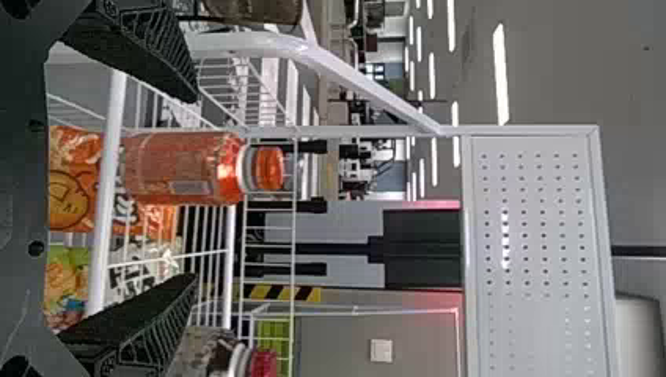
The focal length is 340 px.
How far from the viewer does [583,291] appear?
17.80 inches

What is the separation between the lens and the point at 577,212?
46.4cm

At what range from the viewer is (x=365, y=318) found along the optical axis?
2.037 m

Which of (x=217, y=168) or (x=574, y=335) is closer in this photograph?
(x=217, y=168)

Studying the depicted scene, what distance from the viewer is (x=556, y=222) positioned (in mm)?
465

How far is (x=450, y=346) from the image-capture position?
1.937m

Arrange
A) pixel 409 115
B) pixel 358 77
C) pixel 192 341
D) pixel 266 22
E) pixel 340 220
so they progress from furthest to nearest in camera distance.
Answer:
pixel 340 220 > pixel 266 22 > pixel 409 115 > pixel 358 77 > pixel 192 341

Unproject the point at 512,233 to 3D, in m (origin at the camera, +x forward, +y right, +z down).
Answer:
(0.468, 0.249, 0.064)

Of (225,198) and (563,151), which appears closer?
(225,198)

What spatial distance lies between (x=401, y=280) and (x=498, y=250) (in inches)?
39.50

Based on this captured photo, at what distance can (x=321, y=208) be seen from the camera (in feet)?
5.535

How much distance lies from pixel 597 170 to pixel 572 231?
0.094 meters

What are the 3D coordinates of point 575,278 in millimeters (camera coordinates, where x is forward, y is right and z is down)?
(455, 327, 124)

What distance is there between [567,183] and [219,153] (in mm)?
463

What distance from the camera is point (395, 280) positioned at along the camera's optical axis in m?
1.426

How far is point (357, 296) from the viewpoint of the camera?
206.7 centimetres

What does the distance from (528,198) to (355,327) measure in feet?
5.817

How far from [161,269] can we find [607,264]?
634 mm

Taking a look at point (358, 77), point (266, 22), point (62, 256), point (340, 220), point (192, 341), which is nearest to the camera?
point (192, 341)

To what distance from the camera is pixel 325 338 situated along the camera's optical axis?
2.043m

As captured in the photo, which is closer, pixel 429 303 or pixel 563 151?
pixel 563 151

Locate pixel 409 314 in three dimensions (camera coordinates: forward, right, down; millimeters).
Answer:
(2006, 449, 756)

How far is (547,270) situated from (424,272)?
98.5 cm
